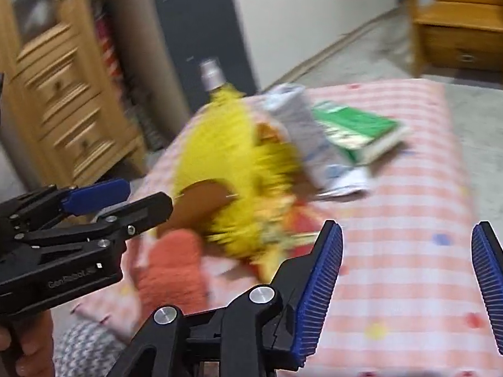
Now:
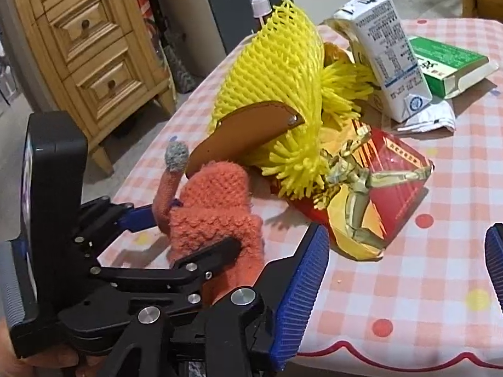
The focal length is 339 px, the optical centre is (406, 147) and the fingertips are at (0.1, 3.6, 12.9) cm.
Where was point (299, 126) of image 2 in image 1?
[236, 200]
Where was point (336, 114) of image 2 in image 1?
[268, 186]
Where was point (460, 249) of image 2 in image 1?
[365, 291]
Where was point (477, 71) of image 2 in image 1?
[390, 138]
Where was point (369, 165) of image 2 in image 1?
[293, 228]
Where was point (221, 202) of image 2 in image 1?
[179, 262]
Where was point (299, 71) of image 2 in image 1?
[235, 153]
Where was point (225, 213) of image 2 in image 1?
[182, 271]
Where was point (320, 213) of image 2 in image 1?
[257, 267]
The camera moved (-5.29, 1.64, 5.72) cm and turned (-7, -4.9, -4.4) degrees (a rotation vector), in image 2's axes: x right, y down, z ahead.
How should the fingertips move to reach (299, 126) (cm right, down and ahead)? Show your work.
Match in image 1: (236, 200)
Lens distortion: too large to triangulate
Depth ≈ 22.3 cm
Right of the camera ≈ -7.3 cm
Down from the camera ≈ -1.4 cm
From the fingertips = (right, down, depth) - fingertips = (-7.3, -1.4, 22.3) - (0.1, 3.6, 12.9) = (-7.4, -5.0, 9.4) cm
If I closed now, would that point be between the fingertips? no
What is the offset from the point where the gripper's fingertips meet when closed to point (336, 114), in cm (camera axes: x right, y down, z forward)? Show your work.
Match in image 1: (268, 186)
Lens distortion: too large to triangulate
Depth ≈ 26.5 cm
Right of the camera = (x - centre x) × depth / focal length = (336 - 406) × 26.5 / 339 = -5.5 cm
Down from the camera = (y - centre y) × depth / focal length = (114 - 147) × 26.5 / 339 = -2.6 cm
From the fingertips = (right, down, depth) - fingertips = (-5.5, -2.6, 26.5) - (0.1, 3.6, 12.9) = (-5.6, -6.2, 13.6) cm
If I closed now, would that point be between the fingertips? no
